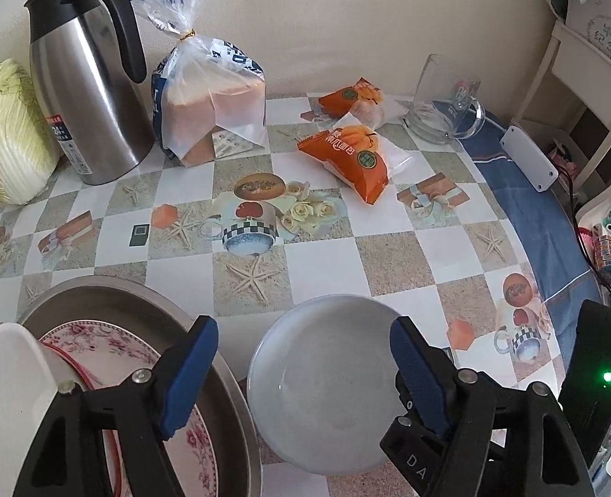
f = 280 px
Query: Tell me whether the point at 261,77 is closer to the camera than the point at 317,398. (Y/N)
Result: N
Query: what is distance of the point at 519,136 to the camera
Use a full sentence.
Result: In this image, the depth of the point at 519,136 is roughly 33.8 cm.
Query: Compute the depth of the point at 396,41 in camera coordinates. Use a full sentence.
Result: The point at 396,41 appears at a camera distance of 33.2 cm.
